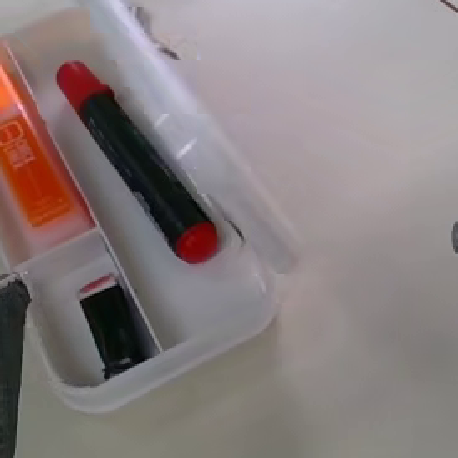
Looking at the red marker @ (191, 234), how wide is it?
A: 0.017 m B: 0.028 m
A: 0.017 m
